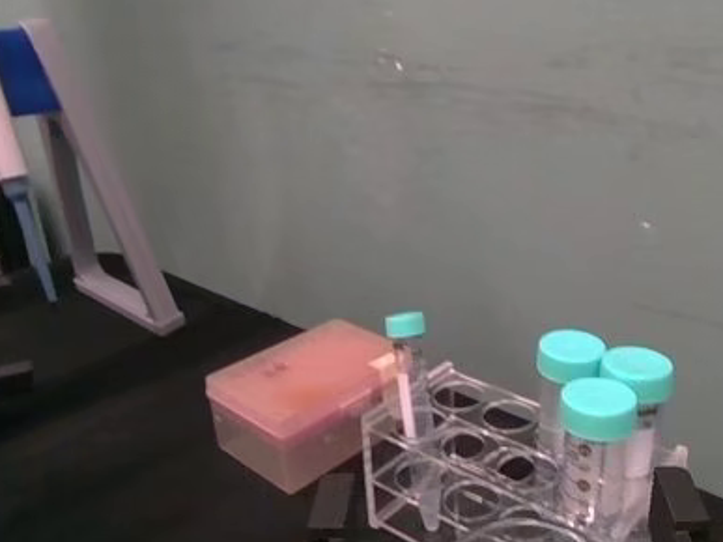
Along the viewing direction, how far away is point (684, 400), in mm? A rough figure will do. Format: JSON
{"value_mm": 732}

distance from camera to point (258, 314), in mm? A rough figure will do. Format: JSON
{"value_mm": 715}

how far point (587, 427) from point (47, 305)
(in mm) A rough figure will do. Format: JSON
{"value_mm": 613}

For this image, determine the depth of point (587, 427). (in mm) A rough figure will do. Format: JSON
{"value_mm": 310}

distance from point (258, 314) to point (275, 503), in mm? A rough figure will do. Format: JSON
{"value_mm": 273}

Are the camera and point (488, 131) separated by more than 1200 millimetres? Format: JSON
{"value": false}

